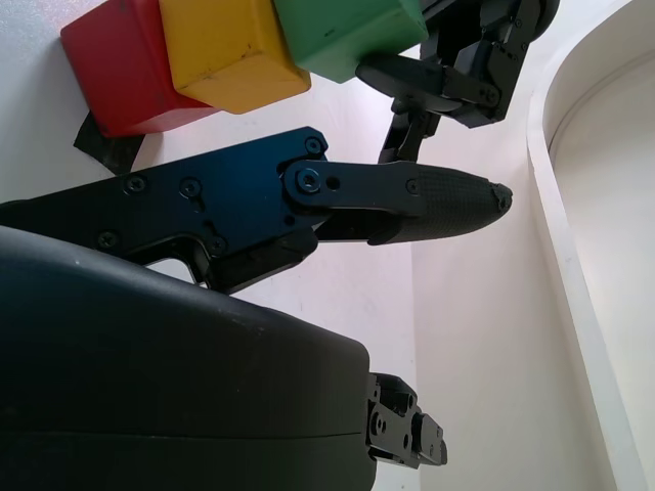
the surface at (358, 189) depth (from camera) - 9 centimetres
depth excess of the surface at (629, 166) over the surface at (495, 421) - 12 centimetres
the surface at (549, 348) depth value - 43 centimetres
distance from camera to the surface at (287, 298) - 28 centimetres
